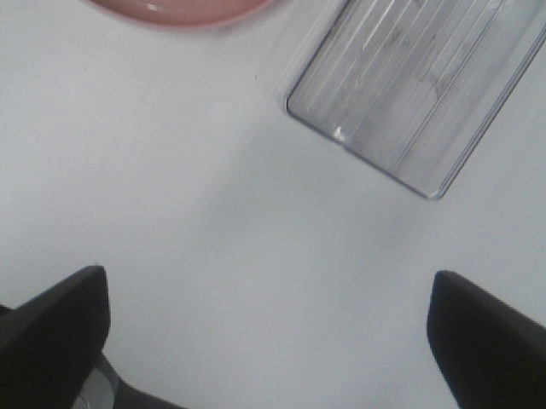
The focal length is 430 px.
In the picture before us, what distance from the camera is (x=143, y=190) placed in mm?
312

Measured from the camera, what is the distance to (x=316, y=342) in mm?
363

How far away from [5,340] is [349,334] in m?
0.326

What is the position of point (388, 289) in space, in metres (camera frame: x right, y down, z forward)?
(0.099, 0.085, 0.367)

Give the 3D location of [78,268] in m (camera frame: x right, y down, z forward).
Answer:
(-0.142, 0.058, 0.314)

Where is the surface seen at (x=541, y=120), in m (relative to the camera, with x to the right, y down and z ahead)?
(0.226, -0.058, 0.364)

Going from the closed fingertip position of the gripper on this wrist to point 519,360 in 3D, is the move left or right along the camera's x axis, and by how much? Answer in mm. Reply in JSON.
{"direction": "right", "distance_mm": 48}

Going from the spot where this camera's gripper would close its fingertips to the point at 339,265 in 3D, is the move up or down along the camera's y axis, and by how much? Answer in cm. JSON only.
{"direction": "down", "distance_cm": 3.2}

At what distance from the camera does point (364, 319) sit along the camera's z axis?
368 millimetres

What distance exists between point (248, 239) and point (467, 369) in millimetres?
240

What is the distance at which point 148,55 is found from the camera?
0.972 feet

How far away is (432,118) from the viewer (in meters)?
0.345

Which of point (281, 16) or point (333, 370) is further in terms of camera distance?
point (333, 370)

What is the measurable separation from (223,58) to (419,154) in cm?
17.3

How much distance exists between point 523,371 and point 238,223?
259 mm

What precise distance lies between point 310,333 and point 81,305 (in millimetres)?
286

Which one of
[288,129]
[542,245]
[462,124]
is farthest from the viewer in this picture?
[542,245]

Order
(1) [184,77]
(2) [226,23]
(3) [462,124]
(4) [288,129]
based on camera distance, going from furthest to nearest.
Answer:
1. (3) [462,124]
2. (4) [288,129]
3. (1) [184,77]
4. (2) [226,23]

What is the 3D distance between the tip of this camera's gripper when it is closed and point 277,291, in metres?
0.233

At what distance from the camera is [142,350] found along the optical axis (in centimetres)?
33.5

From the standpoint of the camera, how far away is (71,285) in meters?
0.100

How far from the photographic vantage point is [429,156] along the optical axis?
1.151ft

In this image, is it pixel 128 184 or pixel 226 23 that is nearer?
pixel 226 23

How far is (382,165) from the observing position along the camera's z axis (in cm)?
34.5

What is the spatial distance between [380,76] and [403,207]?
10.9cm

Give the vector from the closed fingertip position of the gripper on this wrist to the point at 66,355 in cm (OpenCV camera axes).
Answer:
(-4.6, 0.6, -2.4)

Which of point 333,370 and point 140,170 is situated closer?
point 140,170
